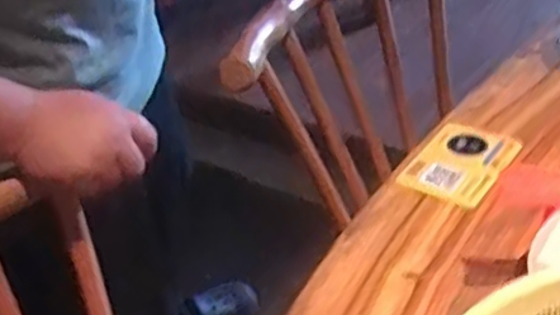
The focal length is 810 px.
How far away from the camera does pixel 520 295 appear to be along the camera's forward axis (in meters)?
0.520

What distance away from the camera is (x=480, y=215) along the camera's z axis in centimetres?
77.9

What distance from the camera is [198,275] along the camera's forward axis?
163.3 cm

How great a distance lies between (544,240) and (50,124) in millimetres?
415

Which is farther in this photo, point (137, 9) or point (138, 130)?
point (137, 9)

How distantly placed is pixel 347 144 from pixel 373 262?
1.658 ft

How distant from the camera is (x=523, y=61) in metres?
1.016

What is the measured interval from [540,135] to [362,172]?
0.385 m

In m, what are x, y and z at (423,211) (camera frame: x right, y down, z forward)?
(0.141, 0.054, 0.796)

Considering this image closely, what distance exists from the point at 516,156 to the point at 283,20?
34.2cm

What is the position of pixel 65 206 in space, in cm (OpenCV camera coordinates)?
(-19.1, 4.4, 72.8)

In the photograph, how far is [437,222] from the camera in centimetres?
78.2

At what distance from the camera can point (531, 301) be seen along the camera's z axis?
52.5cm

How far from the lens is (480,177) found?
830mm

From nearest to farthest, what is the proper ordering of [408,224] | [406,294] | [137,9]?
[406,294] → [408,224] → [137,9]

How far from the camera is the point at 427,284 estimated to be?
0.708m

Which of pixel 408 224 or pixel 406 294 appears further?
pixel 408 224

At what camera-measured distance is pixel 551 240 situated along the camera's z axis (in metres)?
0.612

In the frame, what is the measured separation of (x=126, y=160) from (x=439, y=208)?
30.6 centimetres

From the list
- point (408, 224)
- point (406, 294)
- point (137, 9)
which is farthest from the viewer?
point (137, 9)

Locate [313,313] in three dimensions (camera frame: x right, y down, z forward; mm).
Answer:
(29, 133, 688)

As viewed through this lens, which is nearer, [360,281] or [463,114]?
[360,281]

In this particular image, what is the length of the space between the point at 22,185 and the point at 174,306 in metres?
0.879
